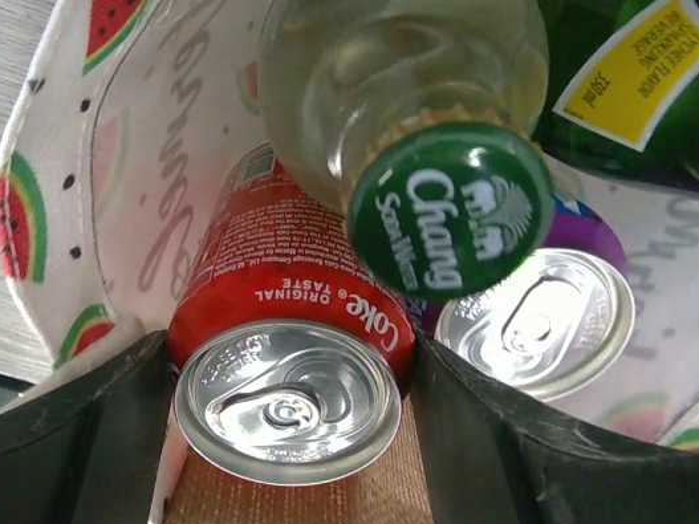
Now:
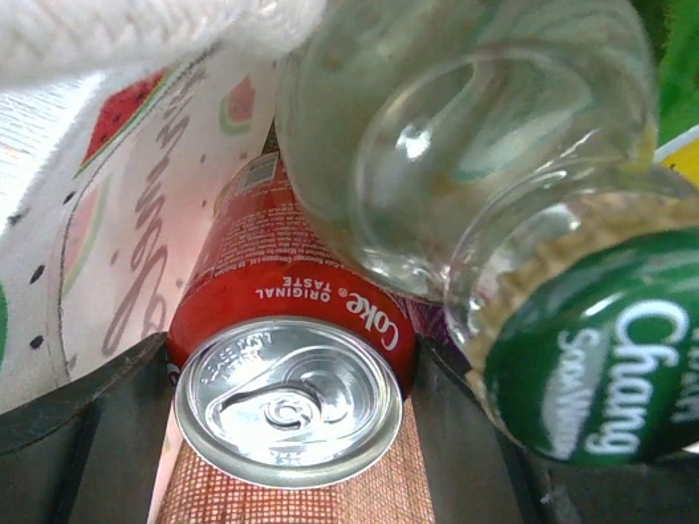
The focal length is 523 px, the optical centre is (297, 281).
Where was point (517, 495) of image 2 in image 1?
on the gripper
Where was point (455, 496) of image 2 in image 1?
on the gripper
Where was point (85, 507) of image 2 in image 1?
on the gripper
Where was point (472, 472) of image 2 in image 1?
on the gripper
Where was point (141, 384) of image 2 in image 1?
on the gripper
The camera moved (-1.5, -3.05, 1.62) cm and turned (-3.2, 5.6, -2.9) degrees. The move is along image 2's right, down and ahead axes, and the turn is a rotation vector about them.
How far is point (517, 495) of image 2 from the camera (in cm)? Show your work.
Match in image 1: it moves with the camera, so can't triangulate
Depth ≈ 7.5 cm
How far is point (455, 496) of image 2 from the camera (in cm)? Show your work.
Match in image 1: it moves with the camera, so can't triangulate
Depth ≈ 10.6 cm
